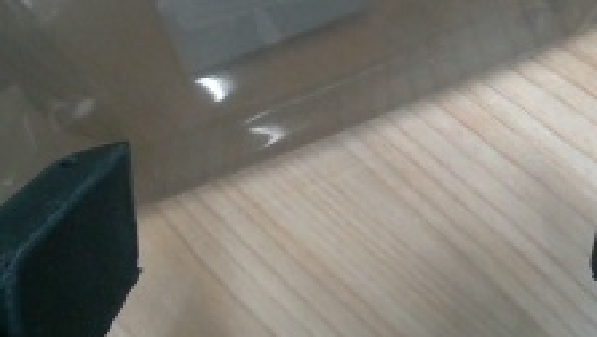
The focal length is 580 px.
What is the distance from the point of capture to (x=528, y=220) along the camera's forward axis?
0.124 metres

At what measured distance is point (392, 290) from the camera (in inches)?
4.62

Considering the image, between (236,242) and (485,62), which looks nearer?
(236,242)

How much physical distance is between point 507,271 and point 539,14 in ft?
0.211

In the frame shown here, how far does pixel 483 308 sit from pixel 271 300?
1.65 inches

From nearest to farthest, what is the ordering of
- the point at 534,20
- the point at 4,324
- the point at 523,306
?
the point at 4,324, the point at 523,306, the point at 534,20

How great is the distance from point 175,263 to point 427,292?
0.052 m

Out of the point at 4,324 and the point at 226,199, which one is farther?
the point at 226,199

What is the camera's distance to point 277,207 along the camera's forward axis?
5.03 inches

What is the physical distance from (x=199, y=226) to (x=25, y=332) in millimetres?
63

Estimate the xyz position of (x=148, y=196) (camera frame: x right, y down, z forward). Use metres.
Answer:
(-0.032, 0.006, 0.126)

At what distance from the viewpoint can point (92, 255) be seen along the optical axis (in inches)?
3.12

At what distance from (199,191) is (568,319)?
3.17 inches

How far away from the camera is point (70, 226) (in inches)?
2.87

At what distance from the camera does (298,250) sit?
12.3 centimetres

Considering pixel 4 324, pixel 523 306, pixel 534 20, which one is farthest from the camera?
pixel 534 20

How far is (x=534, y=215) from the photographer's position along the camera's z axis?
124 millimetres

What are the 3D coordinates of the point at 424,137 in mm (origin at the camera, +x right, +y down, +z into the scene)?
(29, -7, 135)

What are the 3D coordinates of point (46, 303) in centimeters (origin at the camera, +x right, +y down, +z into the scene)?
(-2.9, 1.6, 6.8)

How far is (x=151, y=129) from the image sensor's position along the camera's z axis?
118 millimetres

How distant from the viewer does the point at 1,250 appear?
0.206 feet

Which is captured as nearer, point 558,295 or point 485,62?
point 558,295
